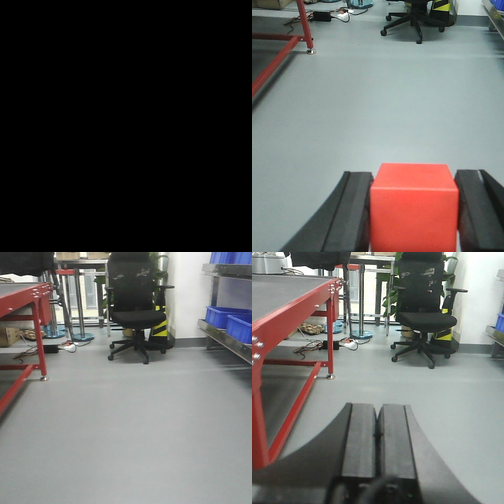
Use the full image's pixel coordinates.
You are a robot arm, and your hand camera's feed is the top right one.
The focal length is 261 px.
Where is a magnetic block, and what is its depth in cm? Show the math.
Location: (413, 207)
Edges: (370, 207), (458, 207)
Span in the image = 458 − 370 = 88 px
Physical span ≈ 3.5 cm
Depth = focal length × physical span ÷ span in the image = 261 × 3.5 ÷ 88 = 10.4 cm
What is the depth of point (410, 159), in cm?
138.6
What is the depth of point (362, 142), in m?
1.48
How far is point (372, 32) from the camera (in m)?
2.75
